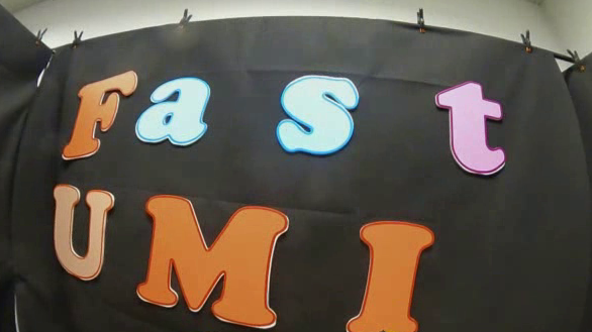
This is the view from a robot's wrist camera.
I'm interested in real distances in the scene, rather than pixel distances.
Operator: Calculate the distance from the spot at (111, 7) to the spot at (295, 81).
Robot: 136 cm
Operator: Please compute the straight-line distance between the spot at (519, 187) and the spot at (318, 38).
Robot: 68 cm
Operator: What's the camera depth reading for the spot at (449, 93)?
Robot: 75 cm
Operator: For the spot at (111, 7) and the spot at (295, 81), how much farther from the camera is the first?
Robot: 56 cm
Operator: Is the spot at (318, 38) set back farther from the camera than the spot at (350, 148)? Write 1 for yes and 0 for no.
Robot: 1
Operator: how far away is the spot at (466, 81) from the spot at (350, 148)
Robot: 40 cm
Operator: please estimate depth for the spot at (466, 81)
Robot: 76 cm
